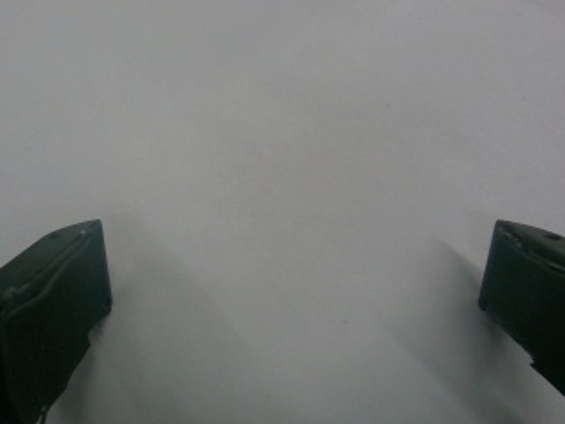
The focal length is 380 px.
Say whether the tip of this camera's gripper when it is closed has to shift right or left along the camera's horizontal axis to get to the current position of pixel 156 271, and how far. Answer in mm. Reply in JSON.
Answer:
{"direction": "left", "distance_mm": 37}

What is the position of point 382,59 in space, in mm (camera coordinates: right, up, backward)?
(36, 55, -140)

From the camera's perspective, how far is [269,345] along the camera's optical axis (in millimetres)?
100

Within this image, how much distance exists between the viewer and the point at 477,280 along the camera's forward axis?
0.11 meters

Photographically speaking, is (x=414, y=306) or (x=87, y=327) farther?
(x=414, y=306)

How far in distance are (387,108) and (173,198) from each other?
0.249ft

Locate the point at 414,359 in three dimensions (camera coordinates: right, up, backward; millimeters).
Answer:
(34, -39, -102)

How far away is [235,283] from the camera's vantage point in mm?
103

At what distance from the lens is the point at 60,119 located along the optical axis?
122 millimetres

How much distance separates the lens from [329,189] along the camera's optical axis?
0.380 feet

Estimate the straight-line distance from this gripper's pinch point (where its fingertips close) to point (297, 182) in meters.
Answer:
0.02

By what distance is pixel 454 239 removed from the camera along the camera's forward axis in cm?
11.3

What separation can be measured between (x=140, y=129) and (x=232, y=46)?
4.7 centimetres

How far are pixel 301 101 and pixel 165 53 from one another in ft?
0.17

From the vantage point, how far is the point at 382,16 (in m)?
0.15

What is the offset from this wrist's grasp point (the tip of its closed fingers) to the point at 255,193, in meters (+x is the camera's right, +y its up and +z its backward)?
(-0.010, 0.014, -0.001)

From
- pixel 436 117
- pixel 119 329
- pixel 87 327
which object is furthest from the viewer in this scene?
pixel 436 117

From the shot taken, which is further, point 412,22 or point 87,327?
point 412,22

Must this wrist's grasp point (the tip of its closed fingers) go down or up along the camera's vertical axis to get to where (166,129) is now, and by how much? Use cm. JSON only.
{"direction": "up", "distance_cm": 3.5}

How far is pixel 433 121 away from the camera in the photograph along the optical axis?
129 mm

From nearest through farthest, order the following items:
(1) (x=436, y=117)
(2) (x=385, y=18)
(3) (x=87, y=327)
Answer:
(3) (x=87, y=327)
(1) (x=436, y=117)
(2) (x=385, y=18)

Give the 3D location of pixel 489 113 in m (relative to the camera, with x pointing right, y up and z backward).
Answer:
(0.069, 0.033, -0.132)

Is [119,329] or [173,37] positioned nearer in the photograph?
[119,329]

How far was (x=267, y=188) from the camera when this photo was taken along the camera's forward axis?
11.5 cm

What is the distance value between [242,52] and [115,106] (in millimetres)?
49

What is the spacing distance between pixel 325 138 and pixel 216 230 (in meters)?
0.05
